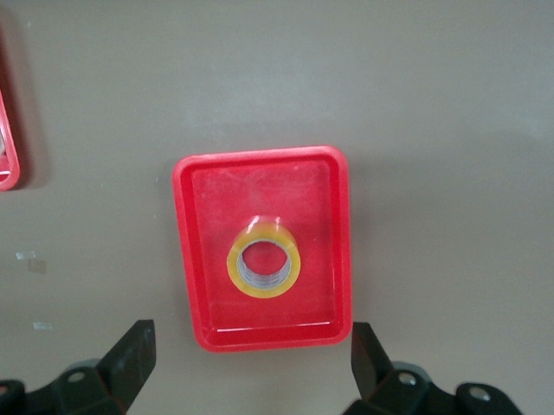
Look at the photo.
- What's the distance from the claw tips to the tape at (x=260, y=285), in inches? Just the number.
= 14.7
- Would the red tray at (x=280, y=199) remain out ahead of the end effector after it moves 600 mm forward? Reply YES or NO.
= NO
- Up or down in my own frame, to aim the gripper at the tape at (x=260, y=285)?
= down
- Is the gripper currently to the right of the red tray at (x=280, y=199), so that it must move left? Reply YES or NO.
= NO
